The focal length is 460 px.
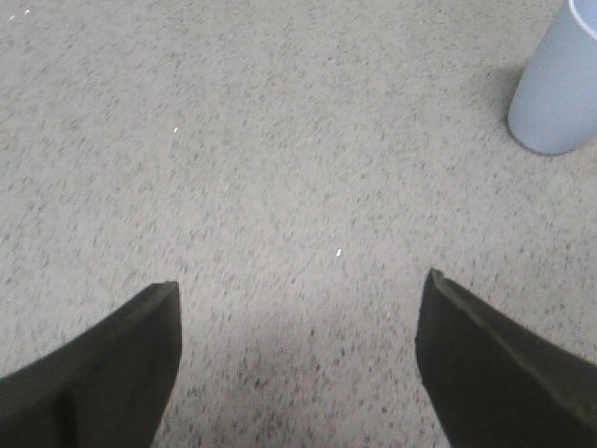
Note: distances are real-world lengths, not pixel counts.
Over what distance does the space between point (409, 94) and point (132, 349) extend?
1.071 ft

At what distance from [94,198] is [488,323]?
26.7cm

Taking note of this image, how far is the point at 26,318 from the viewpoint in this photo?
0.831 ft

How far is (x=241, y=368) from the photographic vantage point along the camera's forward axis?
0.250 metres

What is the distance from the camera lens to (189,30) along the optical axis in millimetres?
385

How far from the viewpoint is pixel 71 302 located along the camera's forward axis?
0.853 ft

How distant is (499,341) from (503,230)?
24.9 cm

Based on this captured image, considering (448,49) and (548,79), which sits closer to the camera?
(548,79)

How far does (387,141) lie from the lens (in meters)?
0.342

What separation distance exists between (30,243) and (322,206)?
0.180 m

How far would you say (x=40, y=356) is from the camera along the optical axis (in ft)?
0.801

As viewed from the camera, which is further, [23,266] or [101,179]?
[101,179]

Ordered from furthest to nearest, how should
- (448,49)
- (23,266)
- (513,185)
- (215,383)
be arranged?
(448,49) > (513,185) > (23,266) > (215,383)

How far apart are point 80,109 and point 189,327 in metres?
0.182

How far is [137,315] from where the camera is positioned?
3.71 inches

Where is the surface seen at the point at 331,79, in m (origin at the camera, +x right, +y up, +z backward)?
(0.026, 0.100, -0.370)

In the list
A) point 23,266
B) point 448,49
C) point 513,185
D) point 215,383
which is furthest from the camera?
point 448,49

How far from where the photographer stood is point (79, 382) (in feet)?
0.234

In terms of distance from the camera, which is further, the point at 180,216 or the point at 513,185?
the point at 513,185

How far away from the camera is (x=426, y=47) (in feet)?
1.312

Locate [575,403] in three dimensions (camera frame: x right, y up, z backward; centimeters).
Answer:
(3.9, -2.8, -6.5)

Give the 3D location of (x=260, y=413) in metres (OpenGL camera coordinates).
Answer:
(-0.020, -0.109, -0.240)

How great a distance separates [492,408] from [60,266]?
25.6 cm
